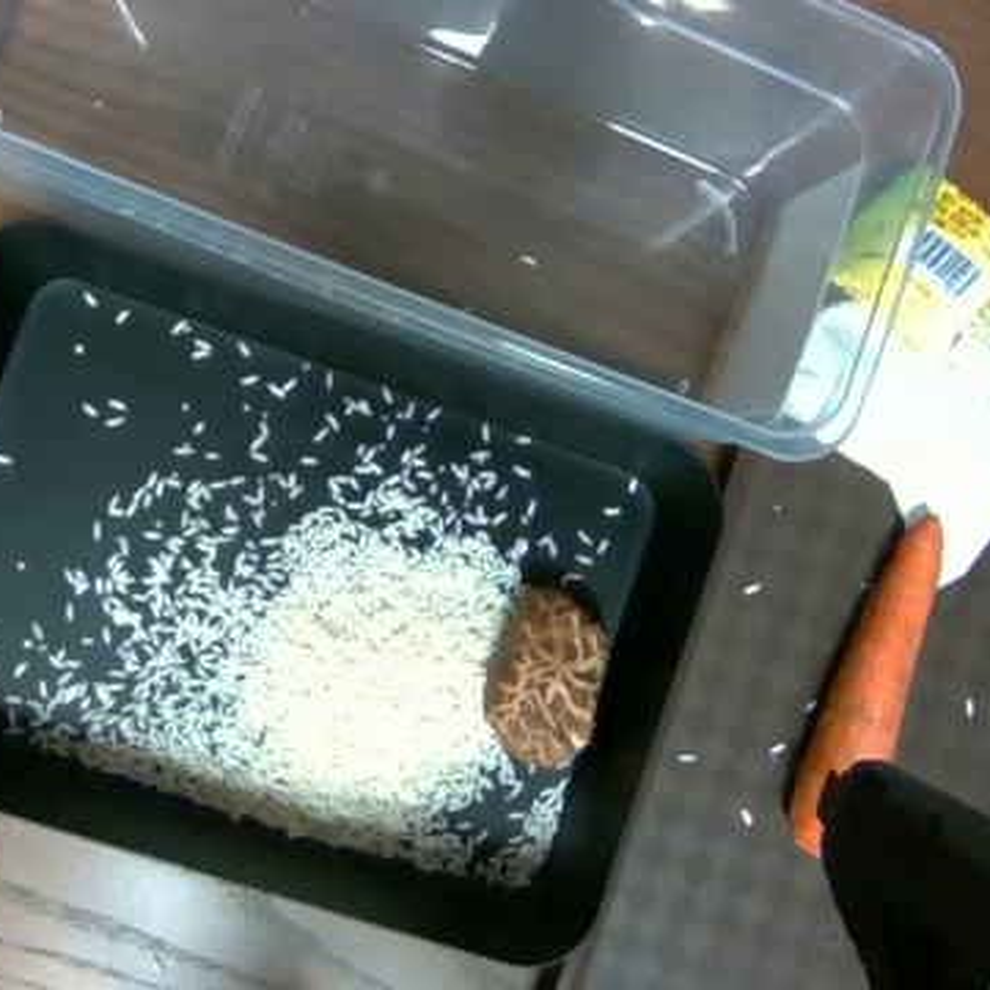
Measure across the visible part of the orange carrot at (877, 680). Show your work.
Real size ≈ 13.5 cm
Opposite edges: (811, 853), (938, 524)
Apparent size = √((938 − 811)² + (853 − 524)²) = 353 px
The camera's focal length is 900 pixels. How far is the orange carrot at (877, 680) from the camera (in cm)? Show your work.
Distance from the camera = focal length × real size / apparent size = 900 × 13.5 / 353 = 34.4 cm
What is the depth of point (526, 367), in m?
0.248
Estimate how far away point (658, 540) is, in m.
0.342
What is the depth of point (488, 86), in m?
0.343
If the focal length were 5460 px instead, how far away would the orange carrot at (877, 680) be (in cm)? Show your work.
Distance from the camera = focal length × real size / apparent size = 5460 × 13.5 / 353 = 208.8 cm
